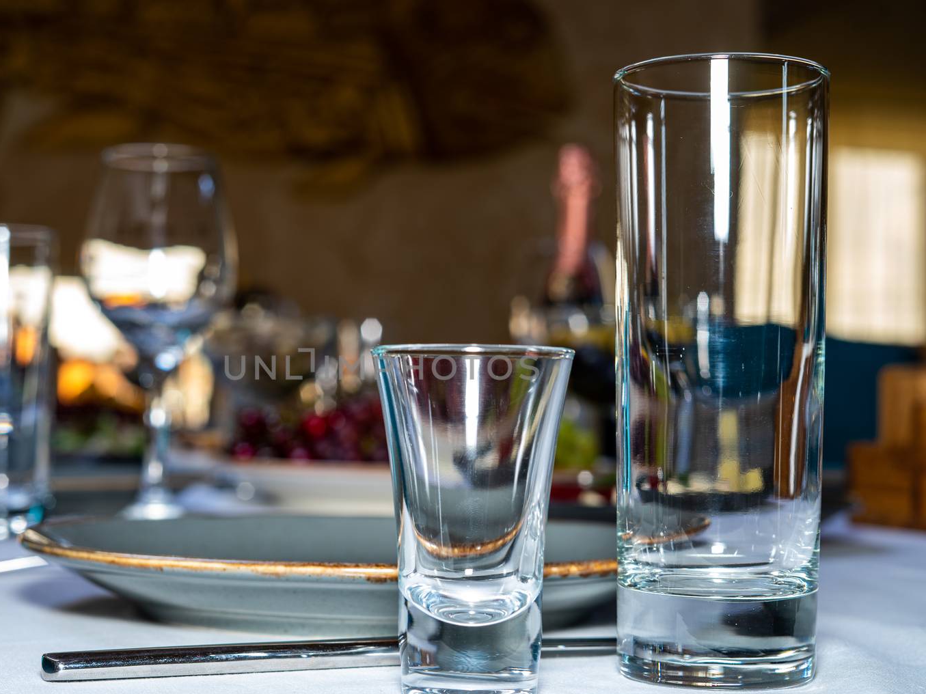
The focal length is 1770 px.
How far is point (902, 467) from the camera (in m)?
1.083
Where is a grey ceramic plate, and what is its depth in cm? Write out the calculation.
Pixel: (293, 567)
Edges: (26, 546), (612, 580)
Size in the image = sqrt((612 - 26)^2 + (580 - 546)^2) = 587 px
Real size ≈ 19.3 cm
Depth = focal length * real size / size in the image = 1770 * 19.3 / 587 = 58.2 cm
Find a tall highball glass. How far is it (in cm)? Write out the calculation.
Pixel: (719, 368)
Edges: (715, 683), (724, 54)
Size in the image = sqrt((724 - 715)^2 + (683 - 54)^2) = 629 px
Real size ≈ 18.3 cm
Depth = focal length * real size / size in the image = 1770 * 18.3 / 629 = 51.5 cm
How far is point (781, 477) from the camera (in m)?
0.510
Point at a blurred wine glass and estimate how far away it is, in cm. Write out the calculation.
Pixel: (158, 275)
Edges: (152, 518), (158, 144)
Size in the image = sqrt((158 - 152)^2 + (518 - 144)^2) = 374 px
Real size ≈ 20.7 cm
Depth = focal length * real size / size in the image = 1770 * 20.7 / 374 = 98.0 cm
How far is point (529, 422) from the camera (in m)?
0.499
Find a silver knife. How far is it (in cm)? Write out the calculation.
Pixel: (256, 656)
Edges: (42, 669), (610, 643)
Size in the image = sqrt((610 - 42)^2 + (669 - 643)^2) = 569 px
Real size ≈ 16.9 cm
Depth = focal length * real size / size in the image = 1770 * 16.9 / 569 = 52.6 cm
